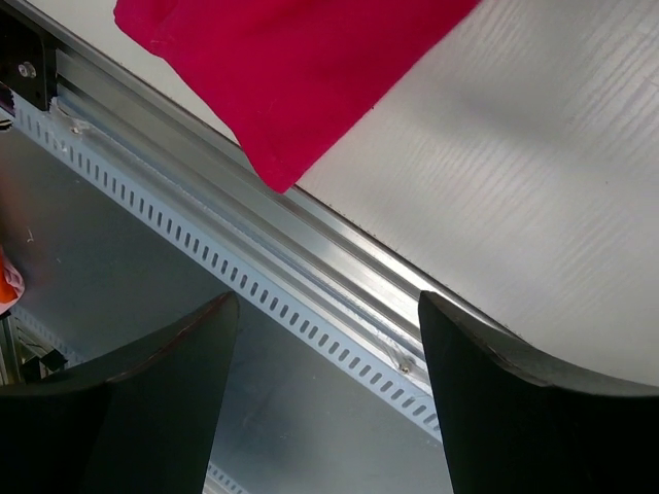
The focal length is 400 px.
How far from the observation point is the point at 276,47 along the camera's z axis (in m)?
0.23

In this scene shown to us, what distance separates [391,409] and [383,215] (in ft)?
0.59

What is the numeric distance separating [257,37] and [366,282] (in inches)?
6.88

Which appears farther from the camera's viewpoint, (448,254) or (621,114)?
(448,254)

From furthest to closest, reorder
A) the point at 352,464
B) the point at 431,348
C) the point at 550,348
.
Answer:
the point at 352,464, the point at 550,348, the point at 431,348

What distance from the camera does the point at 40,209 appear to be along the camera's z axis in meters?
0.45

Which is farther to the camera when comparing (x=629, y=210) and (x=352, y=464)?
(x=352, y=464)

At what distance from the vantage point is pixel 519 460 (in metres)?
0.07

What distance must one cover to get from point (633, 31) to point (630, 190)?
0.237ft

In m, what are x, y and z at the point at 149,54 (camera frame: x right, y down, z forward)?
(-0.130, -0.143, 0.287)

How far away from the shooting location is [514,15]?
186 mm

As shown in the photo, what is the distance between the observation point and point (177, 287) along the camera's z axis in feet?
1.32

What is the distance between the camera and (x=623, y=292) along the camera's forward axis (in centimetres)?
22.2

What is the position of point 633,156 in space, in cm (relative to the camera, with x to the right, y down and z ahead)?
(14.5, -4.6, 19.1)

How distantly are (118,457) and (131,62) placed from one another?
0.31 metres

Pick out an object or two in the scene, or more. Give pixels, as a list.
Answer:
- slotted cable duct (258,278)

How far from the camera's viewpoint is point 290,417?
1.374 ft

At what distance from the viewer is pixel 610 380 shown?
0.07 metres
